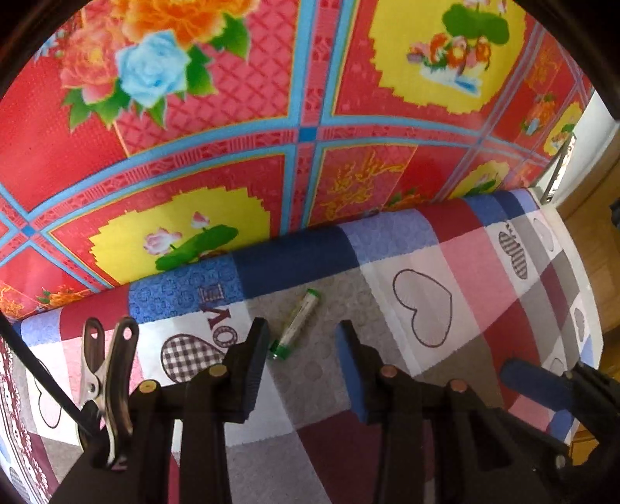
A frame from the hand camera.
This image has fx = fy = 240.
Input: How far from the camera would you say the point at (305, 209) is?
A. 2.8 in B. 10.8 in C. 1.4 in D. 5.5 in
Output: D
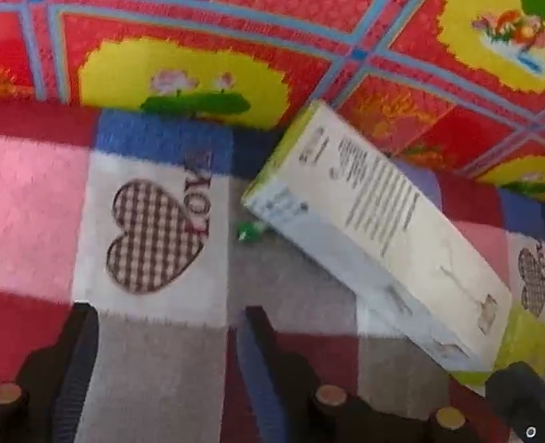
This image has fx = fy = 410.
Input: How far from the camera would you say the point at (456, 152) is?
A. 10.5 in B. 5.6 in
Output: A
